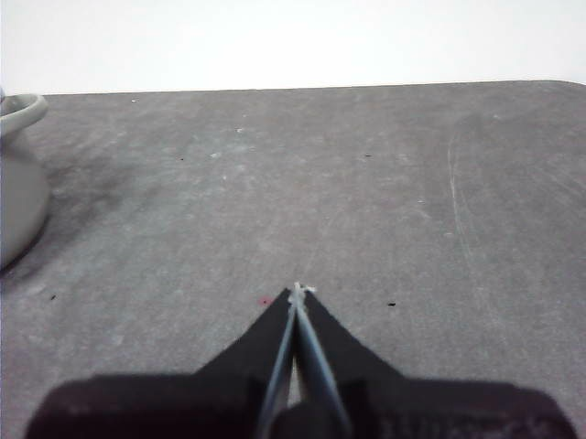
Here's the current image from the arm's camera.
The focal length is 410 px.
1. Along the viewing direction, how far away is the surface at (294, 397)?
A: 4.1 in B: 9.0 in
B
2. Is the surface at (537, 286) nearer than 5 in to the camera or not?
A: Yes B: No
B
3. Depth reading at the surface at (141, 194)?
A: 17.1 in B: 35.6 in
A
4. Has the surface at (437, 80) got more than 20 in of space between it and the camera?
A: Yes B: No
A
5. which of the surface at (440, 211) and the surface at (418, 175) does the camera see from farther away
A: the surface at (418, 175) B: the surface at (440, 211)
A
